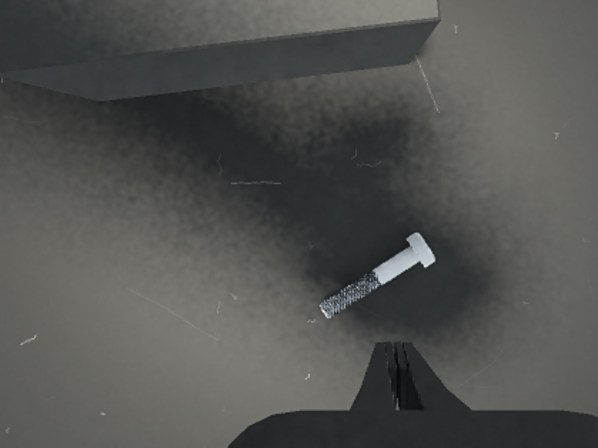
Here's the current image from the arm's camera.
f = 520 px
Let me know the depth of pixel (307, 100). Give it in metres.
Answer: 0.227 m
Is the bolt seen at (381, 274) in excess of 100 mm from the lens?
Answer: yes
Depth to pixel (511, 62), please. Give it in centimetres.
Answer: 21.7 cm
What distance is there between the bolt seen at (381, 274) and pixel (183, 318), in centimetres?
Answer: 9.3 cm
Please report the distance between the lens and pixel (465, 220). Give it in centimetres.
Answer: 22.7 cm
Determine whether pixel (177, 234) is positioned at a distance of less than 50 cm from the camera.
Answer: yes
